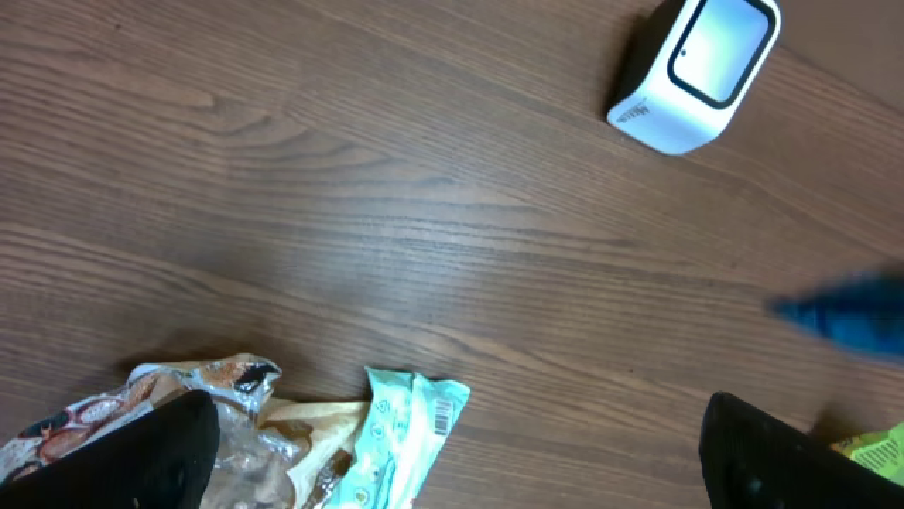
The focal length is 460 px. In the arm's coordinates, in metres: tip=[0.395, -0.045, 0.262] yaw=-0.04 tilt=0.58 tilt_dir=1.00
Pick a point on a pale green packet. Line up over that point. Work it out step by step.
Pale green packet: at (415, 405)
Going straight down, the gripper lands at: (344, 310)
Error right in the picture ≈ 0.048 m
Error up in the picture ≈ -0.065 m
Picture right, in the arm's axes = (cos(yaw), sin(yaw)) = (cos(-0.04), sin(-0.04)) = (0.999, -0.040)
Picture up, in the arm's axes = (-sin(yaw), cos(yaw)) = (0.040, 0.999)
Move = error right · picture right + error up · picture up = 0.048 · (0.999, -0.040) + (-0.065) · (0.040, 0.999) = (0.045, -0.067) m
Goal = tip + move = (0.395, -0.045) + (0.045, -0.067) = (0.440, -0.112) m
Length of the move = √(0.045² + (-0.067)²) = 0.081 m
Lined up before the move (within 0.02 m)? 0.081 ≥ 0.02, so no
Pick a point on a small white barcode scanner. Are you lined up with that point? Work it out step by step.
Small white barcode scanner: at (704, 41)
Going straight down, the gripper lands at: (344, 310)
Error right in the picture ≈ 0.270 m
Error up in the picture ≈ 0.215 m
Picture right, in the arm's axes = (cos(yaw), sin(yaw)) = (cos(-0.04), sin(-0.04)) = (0.999, -0.040)
Picture up, in the arm's axes = (-sin(yaw), cos(yaw)) = (0.040, 0.999)
Move = error right · picture right + error up · picture up = 0.270 · (0.999, -0.040) + 0.215 · (0.040, 0.999) = (0.278, 0.204) m
Goal = tip + move = (0.395, -0.045) + (0.278, 0.204) = (0.673, 0.159) m
Length of the move = √(0.278² + 0.204²) = 0.345 m
Lined up (within 0.02 m)? 0.345 ≥ 0.02, so no
